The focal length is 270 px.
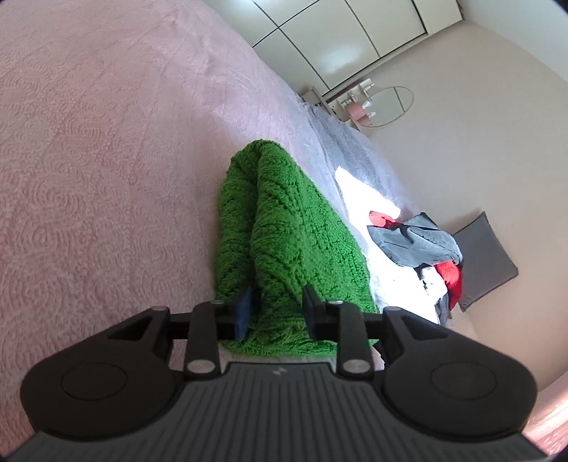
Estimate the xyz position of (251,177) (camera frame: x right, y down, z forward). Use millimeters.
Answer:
(-25, -43, 235)

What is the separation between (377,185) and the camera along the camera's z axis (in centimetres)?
112.5

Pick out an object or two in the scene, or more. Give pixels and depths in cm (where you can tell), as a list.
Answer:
- grey cushion [486, 259]: 105.8 cm
- oval mirror [387, 107]
- pink bedspread [107, 142]: 16.8 cm
- green knitted sweater [284, 231]: 17.5 cm

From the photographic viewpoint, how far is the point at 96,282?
109 millimetres

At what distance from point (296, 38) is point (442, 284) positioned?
2119 mm

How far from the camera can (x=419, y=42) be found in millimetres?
1887

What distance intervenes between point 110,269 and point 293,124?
794 mm

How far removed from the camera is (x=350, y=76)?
223.8 cm

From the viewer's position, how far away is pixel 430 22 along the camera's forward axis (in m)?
1.698

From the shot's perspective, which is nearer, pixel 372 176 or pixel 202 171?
pixel 202 171

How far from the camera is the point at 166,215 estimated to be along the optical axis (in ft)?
0.632

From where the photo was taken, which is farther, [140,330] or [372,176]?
[372,176]

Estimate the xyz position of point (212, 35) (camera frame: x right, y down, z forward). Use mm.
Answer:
(-203, -578, 634)

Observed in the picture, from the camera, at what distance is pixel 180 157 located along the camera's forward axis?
0.250 m

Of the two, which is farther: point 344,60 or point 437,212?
point 344,60

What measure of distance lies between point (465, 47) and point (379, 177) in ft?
6.337

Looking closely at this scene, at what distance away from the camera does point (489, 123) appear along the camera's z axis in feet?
4.276
